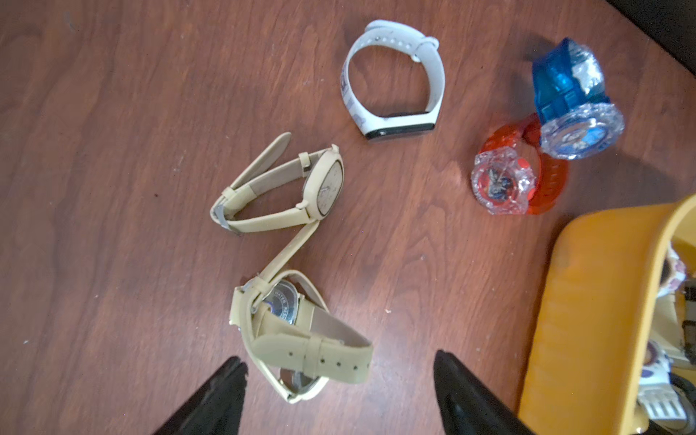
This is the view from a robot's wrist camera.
- What's the left/right, up/down, in/out move that gets the jaws onto the blue watch near [576, 112] in cm? Number only. Use signs: + is right and up and forward.
= (13.4, 7.7, 8.9)
- Which way is the red watch near [504, 181] from the fingertips, left or right, and how far in cm? Number only. Positive means right.
= 10.0
- Is the red watch near [504, 181] beyond where the jaws end up after a 10cm advance along their pointing direction? True or false?
= false
- Wrist camera view: which way, up or down, to aim the gripper at the red watch near [504, 181]?
= up
